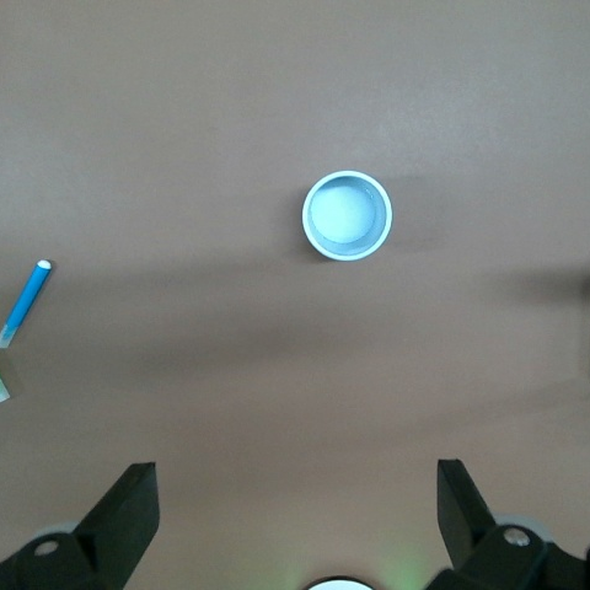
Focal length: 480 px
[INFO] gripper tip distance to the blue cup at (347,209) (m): 0.430
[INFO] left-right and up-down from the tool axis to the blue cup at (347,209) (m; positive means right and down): 0.035, -0.116
